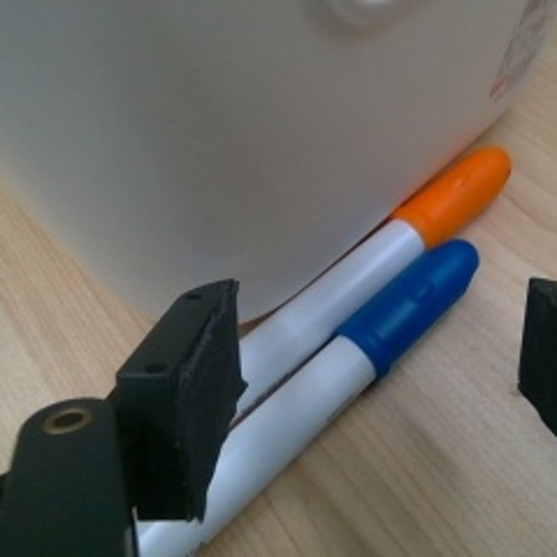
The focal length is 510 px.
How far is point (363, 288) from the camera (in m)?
0.13
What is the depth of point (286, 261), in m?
0.12
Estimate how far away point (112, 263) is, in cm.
10.3
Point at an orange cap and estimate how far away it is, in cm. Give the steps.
Pixel: (456, 193)
Edges: (441, 174), (474, 215)
Span in the image = √((474 - 441)² + (215 - 174)²) = 53 px
Real span ≈ 1.6 cm
Distance from the camera = focal length × real span / span in the image = 510 × 1.6 / 53 = 15.4 cm
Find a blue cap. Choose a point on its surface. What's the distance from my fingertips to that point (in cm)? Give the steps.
Where the fingertips would meet: at (377, 308), depth ≈ 11.2 cm
Blue cap: at (416, 305), depth ≈ 13.2 cm
Ahead = object depth - fingertip depth = 13.2 - 11.2 = 2.0 cm
Right of the fingertips ≈ 1.2 cm
Down from the fingertips ≈ 0.0 cm
Total distance = √(ahead² + right² + down²) = √(2.0² + 1.2² + 0.0²) = 2.3 cm
